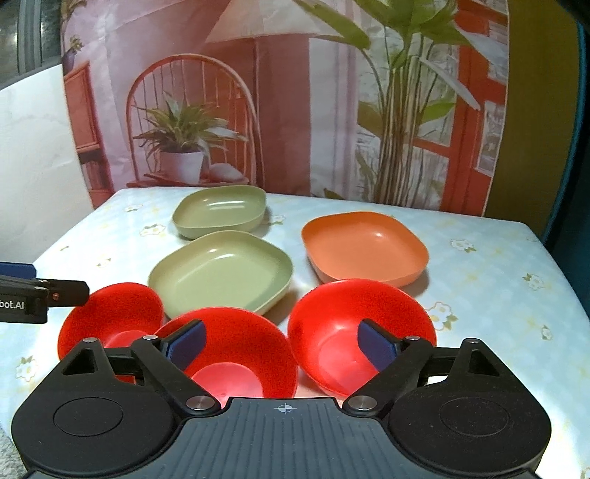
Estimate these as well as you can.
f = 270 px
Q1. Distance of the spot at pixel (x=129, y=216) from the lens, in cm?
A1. It's 48.1 cm away.

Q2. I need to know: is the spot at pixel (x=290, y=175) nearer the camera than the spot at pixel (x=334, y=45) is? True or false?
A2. false

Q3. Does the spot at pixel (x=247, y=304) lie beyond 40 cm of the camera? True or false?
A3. false

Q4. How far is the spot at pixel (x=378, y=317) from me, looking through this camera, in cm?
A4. It's about 23.7 cm away.

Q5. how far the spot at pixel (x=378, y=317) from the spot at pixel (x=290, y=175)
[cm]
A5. Just about 42.8 cm.

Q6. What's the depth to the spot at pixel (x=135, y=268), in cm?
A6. Its depth is about 34.9 cm.

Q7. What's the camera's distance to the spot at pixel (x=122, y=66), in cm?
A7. Close to 51.0 cm.

